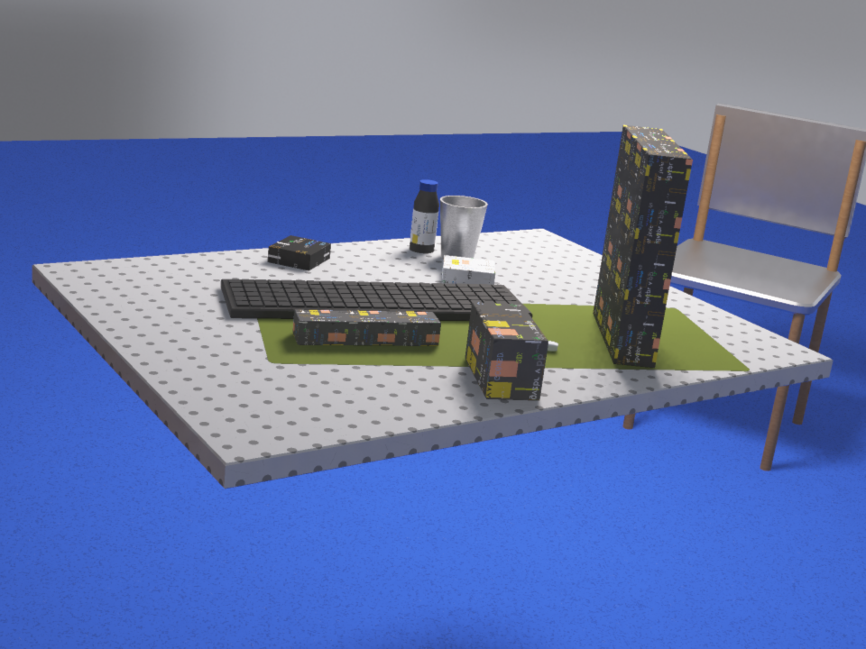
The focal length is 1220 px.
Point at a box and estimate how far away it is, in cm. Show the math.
Location: (365, 328)
Opposite edges: (293, 327), (440, 328)
Size in the image = √((440 − 293)² + (328 − 327)²) = 147 px
Real size ≈ 19.6 cm
Depth = focal length × real size ÷ size in the image = 1220 × 19.6 ÷ 147 = 162.7 cm
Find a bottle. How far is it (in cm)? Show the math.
Location: (425, 218)
Opposite edges: (421, 253), (429, 180)
Size in the image = √((429 − 421)² + (253 − 180)²) = 73 px
Real size ≈ 12.2 cm
Depth = focal length × real size ÷ size in the image = 1220 × 12.2 ÷ 73 = 203.9 cm
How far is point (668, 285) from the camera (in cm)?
160.2
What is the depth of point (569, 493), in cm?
291.7
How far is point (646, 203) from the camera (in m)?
1.564
